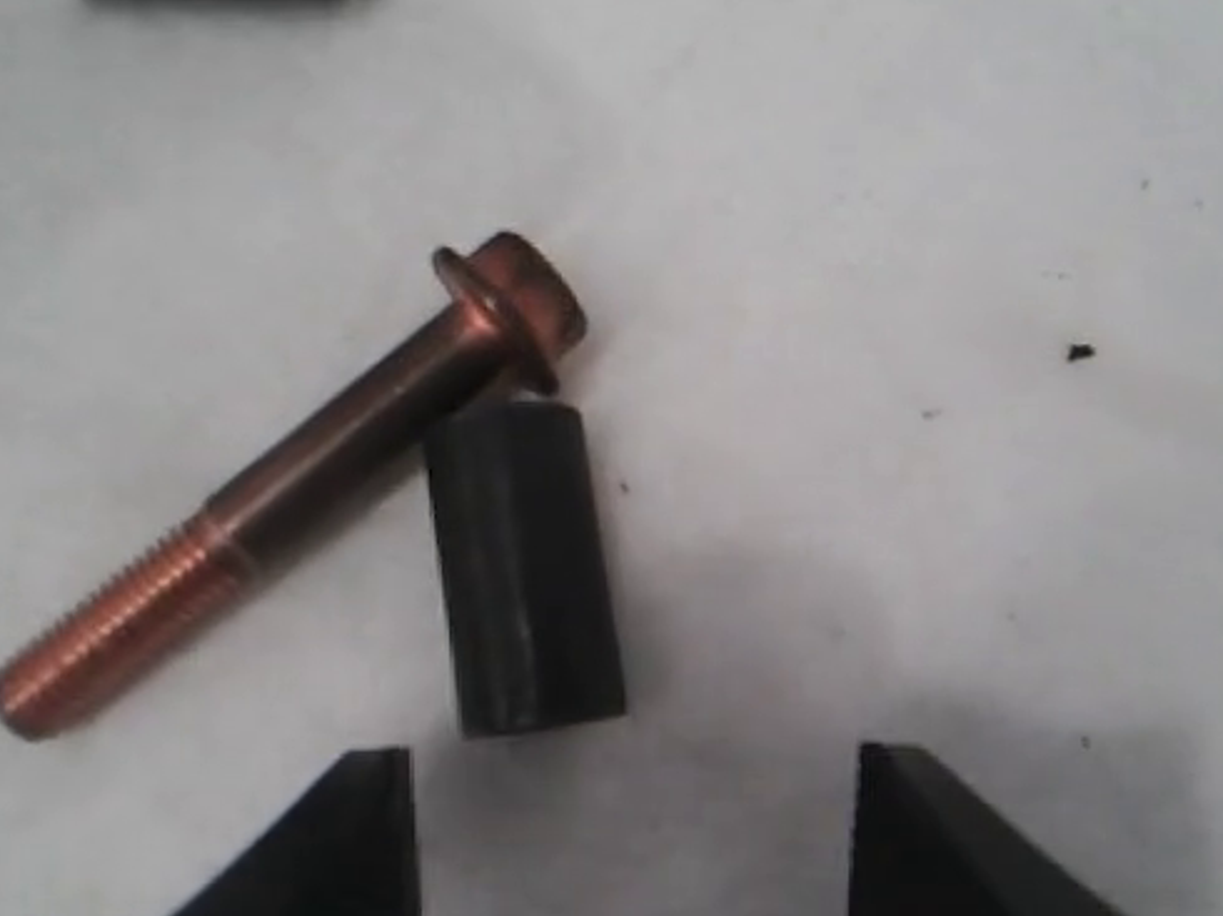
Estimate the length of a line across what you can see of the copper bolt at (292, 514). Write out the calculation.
Physical size ≈ 7.5 cm
Opposite edges: (69, 728), (551, 268)
Apparent size = √((551 - 69)² + (728 - 268)²) = 666 px
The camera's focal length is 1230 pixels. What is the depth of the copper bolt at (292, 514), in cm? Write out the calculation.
Depth = focal length × physical size / apparent size = 1230 × 7.5 / 666 = 13.9 cm
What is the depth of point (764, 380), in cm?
15.5
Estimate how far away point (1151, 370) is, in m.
0.158
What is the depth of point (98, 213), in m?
0.154
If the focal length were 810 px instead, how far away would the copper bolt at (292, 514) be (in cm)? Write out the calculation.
Depth = focal length × physical size / apparent size = 810 × 7.5 / 666 = 9.1 cm
